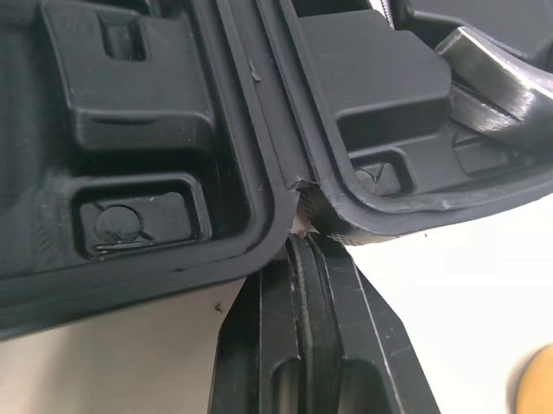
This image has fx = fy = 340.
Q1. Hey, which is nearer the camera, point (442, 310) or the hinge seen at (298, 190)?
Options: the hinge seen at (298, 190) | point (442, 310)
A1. the hinge seen at (298, 190)

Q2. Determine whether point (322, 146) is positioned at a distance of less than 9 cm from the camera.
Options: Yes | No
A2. Yes

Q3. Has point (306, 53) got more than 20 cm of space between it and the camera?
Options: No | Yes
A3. No

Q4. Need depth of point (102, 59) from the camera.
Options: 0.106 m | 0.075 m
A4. 0.075 m

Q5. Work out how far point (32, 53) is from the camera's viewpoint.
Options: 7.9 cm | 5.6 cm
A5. 7.9 cm

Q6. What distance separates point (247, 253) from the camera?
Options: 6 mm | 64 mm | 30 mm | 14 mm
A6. 64 mm

